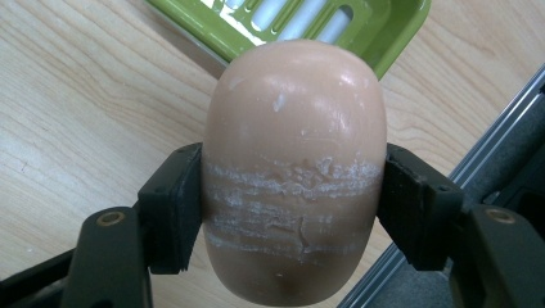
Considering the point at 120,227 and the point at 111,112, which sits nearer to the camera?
the point at 120,227

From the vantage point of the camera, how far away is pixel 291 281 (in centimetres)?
7.9

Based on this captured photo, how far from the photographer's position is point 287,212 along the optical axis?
7.1 cm

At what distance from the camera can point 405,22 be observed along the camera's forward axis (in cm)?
13.6

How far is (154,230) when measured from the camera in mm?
68

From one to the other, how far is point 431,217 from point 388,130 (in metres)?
0.125

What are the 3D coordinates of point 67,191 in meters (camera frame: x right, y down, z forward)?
(-0.118, 0.022, 0.160)

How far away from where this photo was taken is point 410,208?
7.5cm

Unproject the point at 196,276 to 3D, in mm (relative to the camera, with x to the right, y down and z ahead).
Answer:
(-50, 80, 183)

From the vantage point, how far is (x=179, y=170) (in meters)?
0.076

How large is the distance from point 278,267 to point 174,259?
0.028 metres

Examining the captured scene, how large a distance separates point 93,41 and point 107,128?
0.152ft

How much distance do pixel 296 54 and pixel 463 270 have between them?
66 millimetres

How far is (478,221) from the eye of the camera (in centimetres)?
6.4

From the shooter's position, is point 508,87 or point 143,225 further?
point 508,87

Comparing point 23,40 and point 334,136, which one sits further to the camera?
point 23,40

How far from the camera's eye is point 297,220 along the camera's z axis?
0.072 metres

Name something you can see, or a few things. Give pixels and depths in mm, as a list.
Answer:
- peach-coloured soap bar (296, 170): 68 mm
